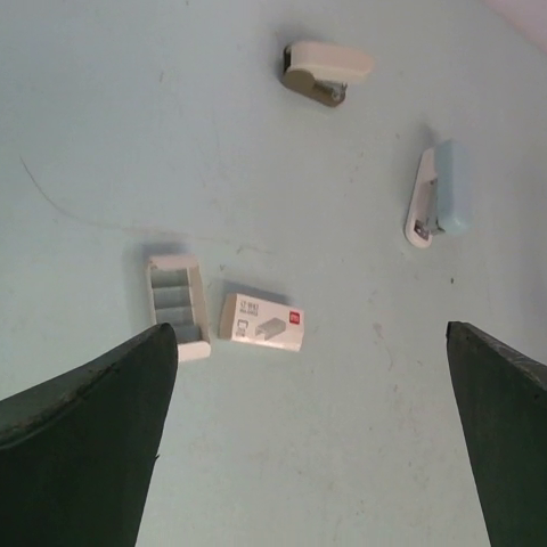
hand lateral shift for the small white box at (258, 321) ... 4 cm left
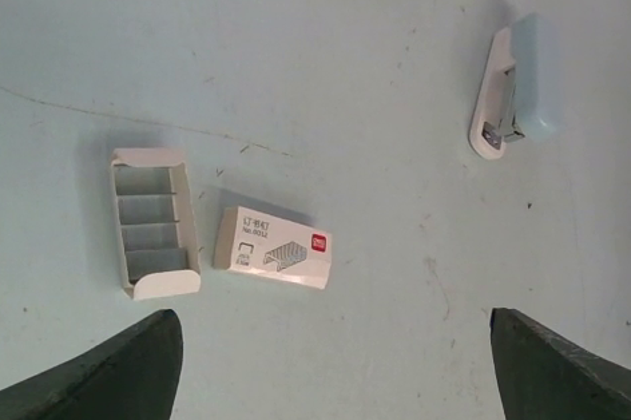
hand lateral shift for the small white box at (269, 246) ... 3 cm left
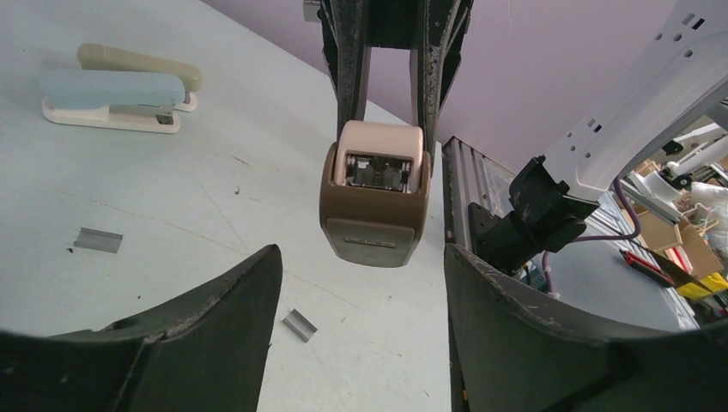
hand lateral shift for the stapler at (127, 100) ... 21 cm left
